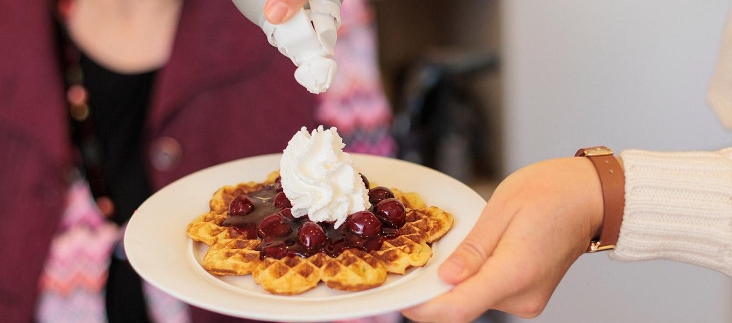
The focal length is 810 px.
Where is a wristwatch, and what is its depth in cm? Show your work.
Location: (608, 195)
Opposite edges: (604, 146), (611, 248)
Size in the image = sqrt((611 - 604)**2 + (248 - 146)**2) = 102 px
True size ~ 6.8 cm
Depth = focal length * true size / size in the image = 810 * 6.8 / 102 = 54.0 cm
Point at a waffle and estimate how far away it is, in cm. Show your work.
Location: (316, 264)
Opposite edges: (191, 238), (430, 249)
Size in the image = sqrt((430 - 191)**2 + (249 - 238)**2) = 239 px
True size ~ 15.3 cm
Depth = focal length * true size / size in the image = 810 * 15.3 / 239 = 51.9 cm
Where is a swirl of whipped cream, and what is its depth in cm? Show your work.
Location: (321, 177)
Opposite edges: (296, 132), (345, 220)
Size in the image = sqrt((345 - 296)**2 + (220 - 132)**2) = 101 px
True size ~ 6.8 cm
Depth = focal length * true size / size in the image = 810 * 6.8 / 101 = 54.5 cm
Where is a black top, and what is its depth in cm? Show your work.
Location: (119, 132)
Opposite edges: (112, 71), (128, 219)
Size in the image = sqrt((128 - 112)**2 + (219 - 71)**2) = 149 px
True size ~ 12.6 cm
Depth = focal length * true size / size in the image = 810 * 12.6 / 149 = 68.5 cm
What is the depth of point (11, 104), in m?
0.645
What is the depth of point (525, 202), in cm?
51.4
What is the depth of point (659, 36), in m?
0.760
